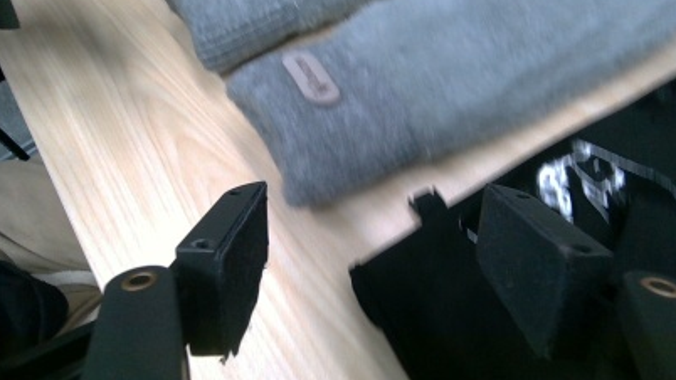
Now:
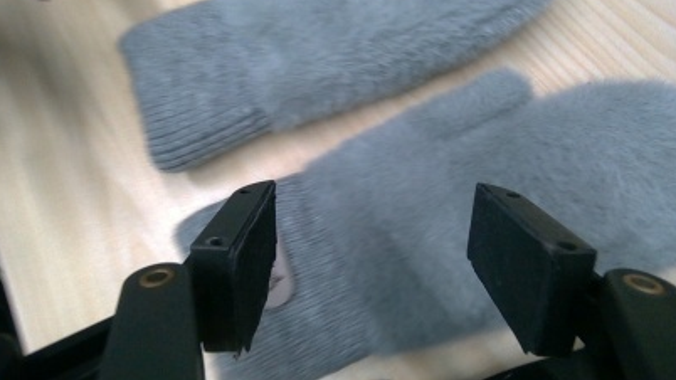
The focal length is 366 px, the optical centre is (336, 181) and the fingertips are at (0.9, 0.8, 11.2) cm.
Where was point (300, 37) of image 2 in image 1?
out of view
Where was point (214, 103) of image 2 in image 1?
[249, 0]
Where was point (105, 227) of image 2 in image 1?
[149, 131]
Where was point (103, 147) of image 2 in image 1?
[144, 76]
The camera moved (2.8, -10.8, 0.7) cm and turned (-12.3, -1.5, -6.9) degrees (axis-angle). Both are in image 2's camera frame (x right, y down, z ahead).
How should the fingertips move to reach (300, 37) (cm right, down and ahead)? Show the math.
Same point in image 1: out of view, so can't triangulate
Depth by eye ≈ 18.1 cm
Right of the camera = (x - centre x) * depth / focal length = (300 - 336) * 18.1 / 366 = -1.8 cm
Down from the camera = (y - centre y) * depth / focal length = (37 - 181) * 18.1 / 366 = -7.1 cm
Offset = (right, down, depth) - fingertips = (-1.8, -7.1, 18.1) - (0.9, 0.8, 11.2) = (-2.7, -7.9, 6.9) cm
Would the fingertips close on that exact spot? no
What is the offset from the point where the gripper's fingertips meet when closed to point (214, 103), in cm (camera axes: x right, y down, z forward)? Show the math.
Same point in image 1: (249, 0)
Lens distortion: small
Without the rotation = (249, 0) rotated by (12.3, 1.5, 6.9) degrees = (278, -120)
Shift in y = -120 - 103 = -223 px
Pixels from centre = -120 - 181 = -301 px
Depth = (focal length * move down - pixels from centre * move ahead) / shift = (366 * (-10.8) - (-301) * 0.7) / (-223) = (-3952.8 - (-210.7)) / (-223) = -3742.1 / (-223) = 16.8 cm
Right of the camera = (x - centre x) * depth / focal length = (214 - 336) * 16.8 / 366 = -5.6 cm
Down from the camera = (y - centre y) * depth / focal length = (103 - 181) * 16.8 / 366 = -3.6 cm
Offset = (right, down, depth) - fingertips = (-5.6, -3.6, 16.8) - (0.9, 0.8, 11.2) = (-6.5, -4.4, 5.6) cm
Would the fingertips close on that exact spot? no
